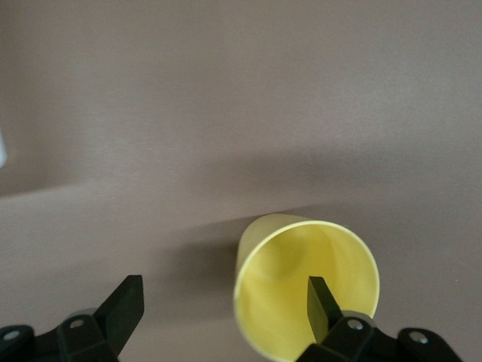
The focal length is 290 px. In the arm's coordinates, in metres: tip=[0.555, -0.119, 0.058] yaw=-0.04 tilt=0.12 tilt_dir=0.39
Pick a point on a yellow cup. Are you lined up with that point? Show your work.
Yellow cup: pixel (285, 249)
Spot straight below the gripper: (221, 260)
Error right in the image ≈ 0.050 m
Error up in the image ≈ 0.008 m
Image right, in the arm's axes = (cos(yaw), sin(yaw)) = (cos(-0.04), sin(-0.04)) = (0.999, -0.040)
Image up, in the arm's axes = (-sin(yaw), cos(yaw)) = (0.040, 0.999)
Move = error right · image right + error up · image up = 0.050 · (0.999, -0.040) + 0.008 · (0.040, 0.999) = (0.050, 0.006) m
New position = tip + move = (0.555, -0.119) + (0.050, 0.006) = (0.605, -0.113) m
Distance to move = √(0.050² + 0.006²) = 0.050 m
Lined up (within 0.02 m)? 0.050 ≥ 0.02, so no
